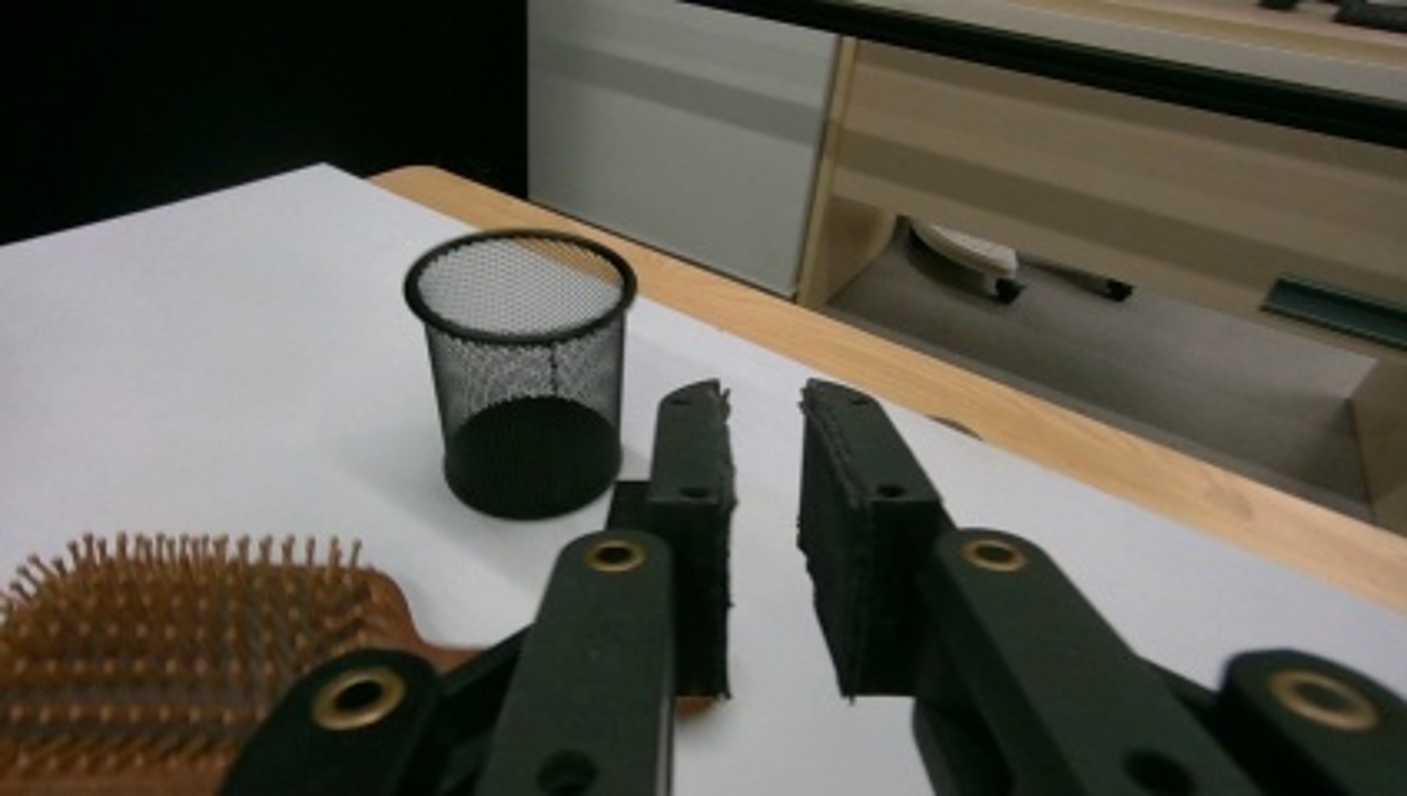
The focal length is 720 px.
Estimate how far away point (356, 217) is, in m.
0.541
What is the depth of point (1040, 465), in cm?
37.7
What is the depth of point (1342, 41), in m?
0.998
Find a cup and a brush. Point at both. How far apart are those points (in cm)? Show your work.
Cup: at (519, 293), depth ≈ 32.4 cm
Brush: at (164, 628), depth ≈ 22.7 cm
Gap across the image ≈ 14.9 cm
Depth gap = 32.4 − 22.7 = 9.7 cm
Distance = √(gap across the image² + depth gap²) = √(14.9² + 9.7²) = 17.8 cm
